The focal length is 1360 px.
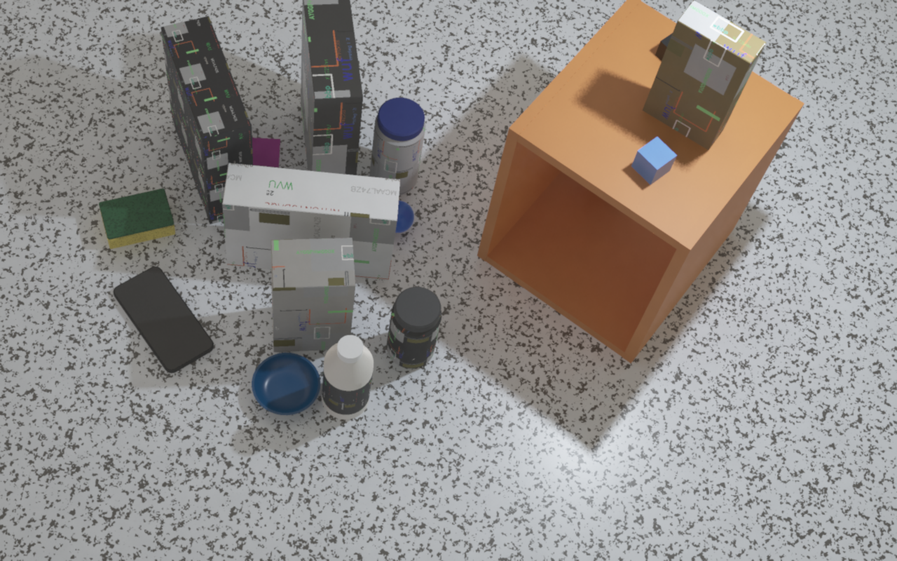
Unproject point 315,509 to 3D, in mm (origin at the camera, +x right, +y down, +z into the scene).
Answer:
(-159, 273, 1627)

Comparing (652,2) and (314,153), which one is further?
(652,2)

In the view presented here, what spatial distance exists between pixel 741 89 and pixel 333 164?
0.54 metres

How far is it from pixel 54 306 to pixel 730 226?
0.88 m

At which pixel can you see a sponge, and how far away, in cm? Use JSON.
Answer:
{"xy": [137, 218], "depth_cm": 175.5}

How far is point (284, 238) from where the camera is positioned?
5.591 ft

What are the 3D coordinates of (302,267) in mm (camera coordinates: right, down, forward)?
(-170, -15, 1587)

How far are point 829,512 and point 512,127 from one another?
2.054 ft

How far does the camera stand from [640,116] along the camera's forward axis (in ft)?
5.21

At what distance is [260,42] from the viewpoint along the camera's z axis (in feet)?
6.39

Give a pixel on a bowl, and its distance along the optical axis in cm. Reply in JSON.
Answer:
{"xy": [286, 383], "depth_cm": 169.6}

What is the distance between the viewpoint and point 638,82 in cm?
161.2

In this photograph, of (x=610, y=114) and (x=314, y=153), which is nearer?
(x=610, y=114)

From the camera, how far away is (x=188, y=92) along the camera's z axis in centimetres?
165.1

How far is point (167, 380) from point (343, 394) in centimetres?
23.2

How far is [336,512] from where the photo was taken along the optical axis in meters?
1.63

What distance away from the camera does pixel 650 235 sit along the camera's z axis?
184.6cm

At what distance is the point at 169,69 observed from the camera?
1737mm

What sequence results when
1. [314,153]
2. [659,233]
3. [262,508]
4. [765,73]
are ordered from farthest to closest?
[765,73], [314,153], [262,508], [659,233]
